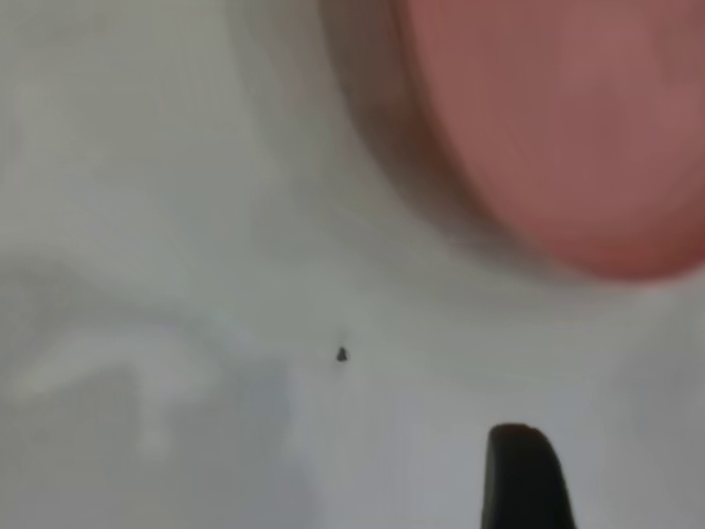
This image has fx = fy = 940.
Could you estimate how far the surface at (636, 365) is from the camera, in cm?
35.8 centimetres
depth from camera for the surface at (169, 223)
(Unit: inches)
11.2 inches
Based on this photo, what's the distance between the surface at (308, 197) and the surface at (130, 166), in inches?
2.2 inches
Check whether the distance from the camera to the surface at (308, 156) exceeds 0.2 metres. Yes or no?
Yes
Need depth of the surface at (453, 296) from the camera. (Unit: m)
0.324 metres
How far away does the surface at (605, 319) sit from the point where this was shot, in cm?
35.3 centimetres
